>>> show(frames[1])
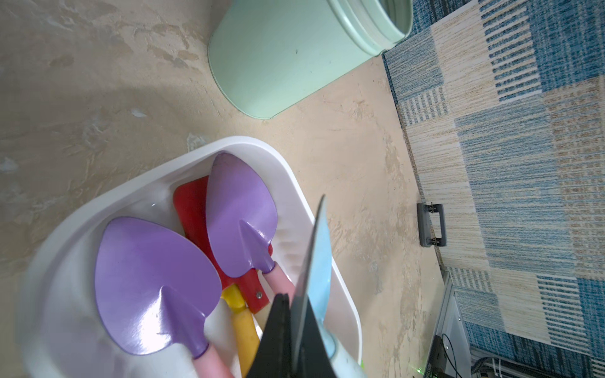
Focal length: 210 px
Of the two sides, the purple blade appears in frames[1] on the left.
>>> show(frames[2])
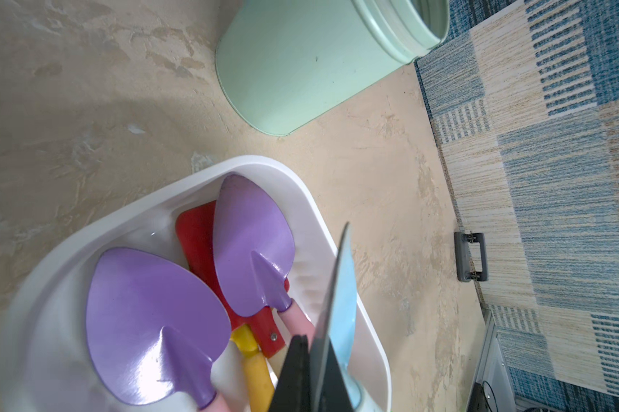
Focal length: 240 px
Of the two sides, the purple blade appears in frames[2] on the left.
